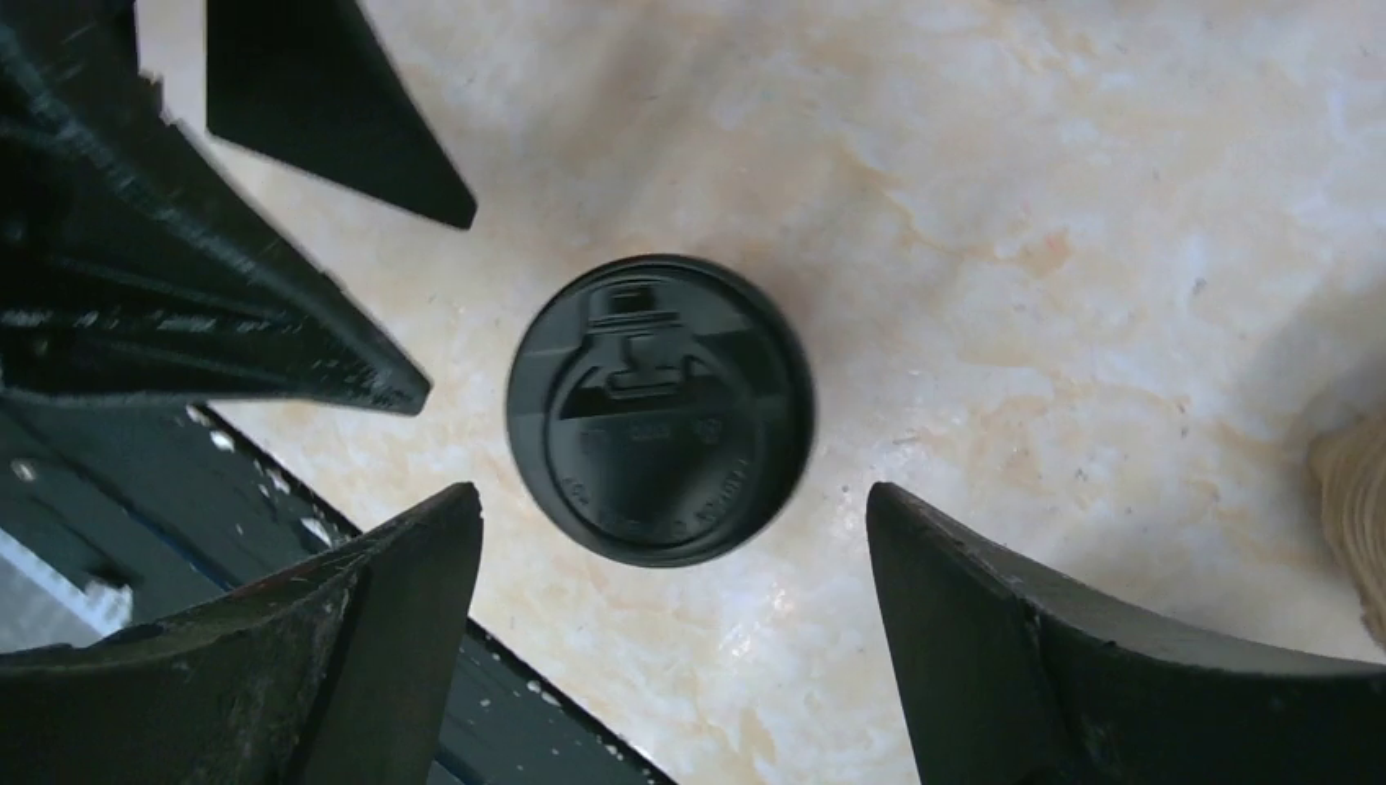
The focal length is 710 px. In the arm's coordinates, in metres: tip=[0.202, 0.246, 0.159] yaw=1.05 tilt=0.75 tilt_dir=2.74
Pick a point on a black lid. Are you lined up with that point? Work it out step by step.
Black lid: pixel (661, 388)
Where the gripper would land if it went straight down: (694, 454)
Gap right in the picture ≈ -0.009 m
Gap up in the picture ≈ 0.018 m
Picture right, in the arm's axes = (cos(yaw), sin(yaw)) = (cos(1.05), sin(1.05)) = (0.498, 0.867)
Picture up, in the arm's axes = (-sin(yaw), cos(yaw)) = (-0.867, 0.498)
Move = gap right × picture right + gap up × picture up = -0.009 × (0.498, 0.867) + 0.018 × (-0.867, 0.498) = (-0.020, 0.001) m
Target = tip + move = (0.202, 0.246) + (-0.020, 0.001) = (0.182, 0.247) m
Length of the move = √((-0.020)² + 0.001²) = 0.02002 m
Lined up (within 0.02 m)? 0.02002 ≥ 0.02, so no
